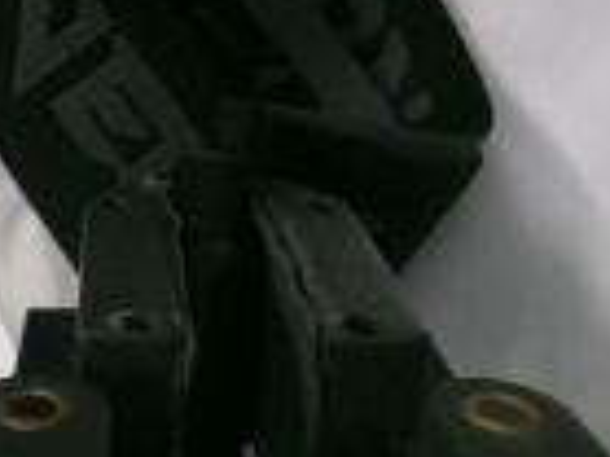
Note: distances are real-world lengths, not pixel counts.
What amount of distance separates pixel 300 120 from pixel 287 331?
3.7 centimetres

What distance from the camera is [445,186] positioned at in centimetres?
13.8

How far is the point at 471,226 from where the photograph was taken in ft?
0.482

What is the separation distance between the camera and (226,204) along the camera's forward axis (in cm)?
9.9

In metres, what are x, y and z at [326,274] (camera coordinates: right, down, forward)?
(0.002, 0.004, 0.086)

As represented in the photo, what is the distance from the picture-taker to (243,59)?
5.12 inches

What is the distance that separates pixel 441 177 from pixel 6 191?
8.3cm

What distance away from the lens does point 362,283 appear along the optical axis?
0.278 ft

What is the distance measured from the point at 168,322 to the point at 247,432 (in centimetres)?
2.5

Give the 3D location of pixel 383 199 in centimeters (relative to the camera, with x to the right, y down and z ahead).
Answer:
(0.9, -0.4, 12.4)

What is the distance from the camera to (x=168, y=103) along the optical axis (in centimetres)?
12.9

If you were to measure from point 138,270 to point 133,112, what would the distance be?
0.050 meters

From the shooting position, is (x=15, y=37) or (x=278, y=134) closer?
(x=278, y=134)

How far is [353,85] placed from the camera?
137 mm

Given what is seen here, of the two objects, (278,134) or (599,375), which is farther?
(599,375)

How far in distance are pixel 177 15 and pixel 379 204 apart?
3.9 centimetres

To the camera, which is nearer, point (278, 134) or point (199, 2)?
point (278, 134)

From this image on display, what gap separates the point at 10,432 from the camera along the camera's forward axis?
0.212 feet

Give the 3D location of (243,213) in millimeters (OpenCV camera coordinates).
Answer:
(-7, -2, 100)

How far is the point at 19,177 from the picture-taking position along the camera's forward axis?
140 mm

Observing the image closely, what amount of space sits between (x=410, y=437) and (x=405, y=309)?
0.011 meters
